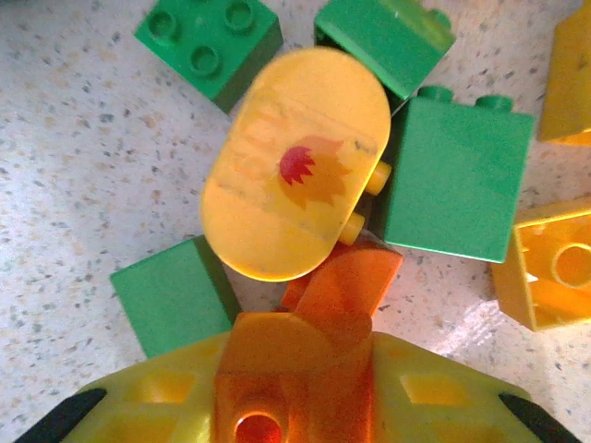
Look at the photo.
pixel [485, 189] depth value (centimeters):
9
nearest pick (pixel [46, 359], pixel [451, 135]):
pixel [451, 135]
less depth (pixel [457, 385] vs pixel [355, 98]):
pixel [457, 385]
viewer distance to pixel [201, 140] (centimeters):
13
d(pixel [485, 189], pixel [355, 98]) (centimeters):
4
